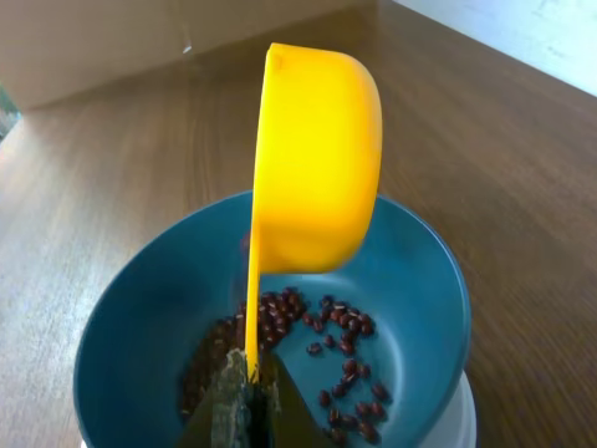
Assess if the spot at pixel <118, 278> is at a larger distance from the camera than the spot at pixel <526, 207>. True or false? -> false
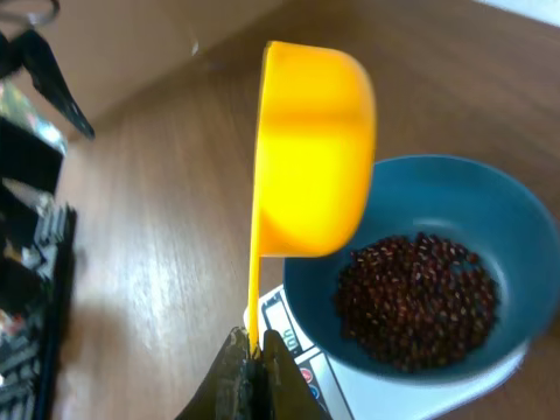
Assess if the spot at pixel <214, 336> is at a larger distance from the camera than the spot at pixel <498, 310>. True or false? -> true
